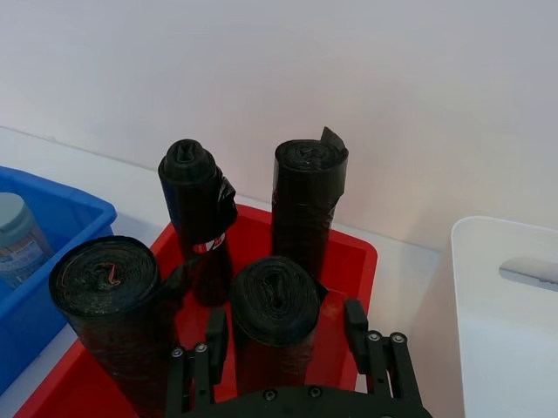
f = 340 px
> So which is further, the spot at pixel (444, 90) or the spot at pixel (347, 387)? Reply in plain English.
The spot at pixel (444, 90) is farther.
> Less than 42 cm from the camera: is that where the spot at pixel (428, 122) is?
Yes.
> Which of these two is further from the camera: the spot at pixel (341, 29), the spot at pixel (27, 165)? Reply in plain English.
The spot at pixel (27, 165), I'd say.
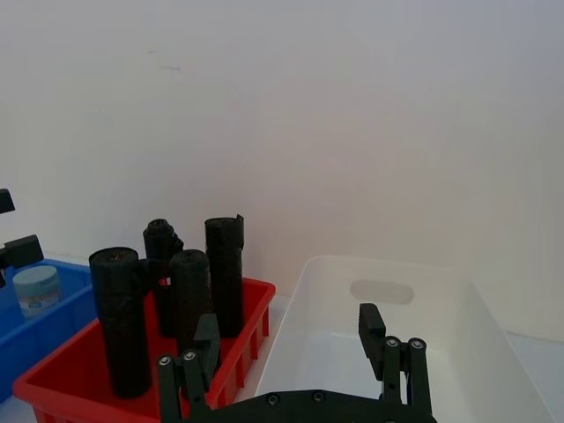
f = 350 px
> So which is further, the spot at pixel (431, 328) or the spot at pixel (56, 229)? Reply in plain English.
The spot at pixel (56, 229) is farther.
> Less than 80 cm from the camera: is that where the spot at pixel (315, 99) is?
Yes.
> Which of these two is further from the camera: the spot at pixel (298, 241), the spot at pixel (329, 270)? Reply in plain English.
The spot at pixel (298, 241), I'd say.
